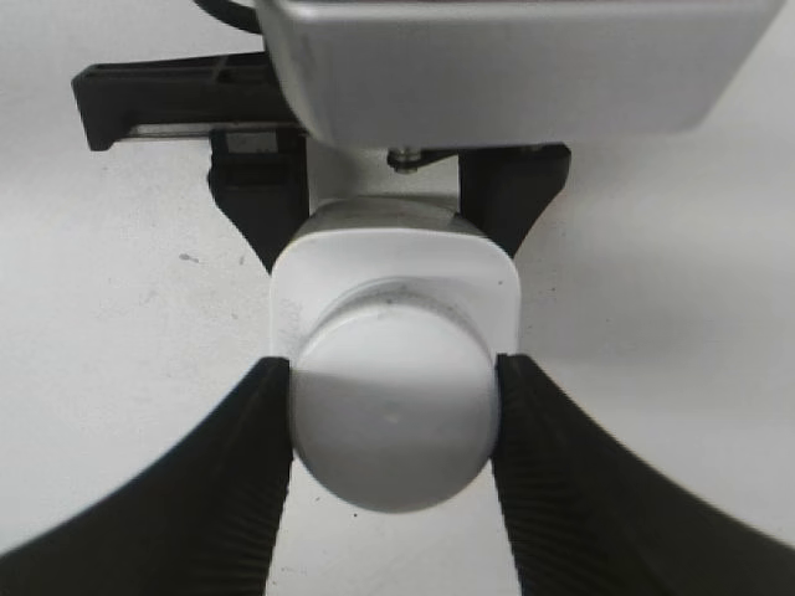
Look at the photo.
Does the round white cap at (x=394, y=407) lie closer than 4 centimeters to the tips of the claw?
Yes.

